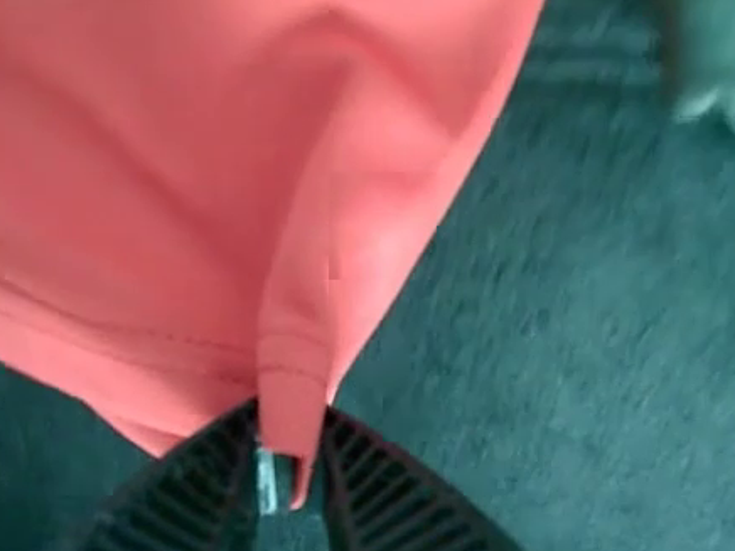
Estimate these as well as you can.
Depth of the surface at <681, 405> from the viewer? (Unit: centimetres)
20.9 cm
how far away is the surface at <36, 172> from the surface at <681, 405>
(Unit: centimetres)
17.2 cm
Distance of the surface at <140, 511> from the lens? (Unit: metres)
0.098 m
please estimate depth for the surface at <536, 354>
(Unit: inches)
8.0 in
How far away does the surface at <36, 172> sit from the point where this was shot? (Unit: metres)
0.168 m
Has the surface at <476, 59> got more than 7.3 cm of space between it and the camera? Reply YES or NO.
YES
